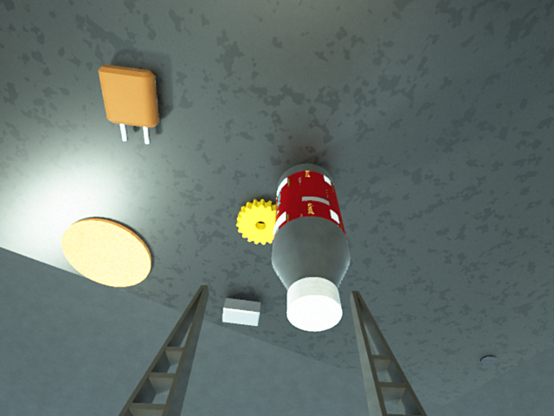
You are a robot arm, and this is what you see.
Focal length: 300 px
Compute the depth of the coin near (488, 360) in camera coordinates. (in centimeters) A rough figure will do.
41
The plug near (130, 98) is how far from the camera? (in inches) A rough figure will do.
9
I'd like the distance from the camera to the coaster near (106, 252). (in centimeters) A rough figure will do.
34
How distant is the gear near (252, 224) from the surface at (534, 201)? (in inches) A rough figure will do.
10
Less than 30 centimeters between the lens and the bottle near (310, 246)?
Yes
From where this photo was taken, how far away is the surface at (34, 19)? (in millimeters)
220
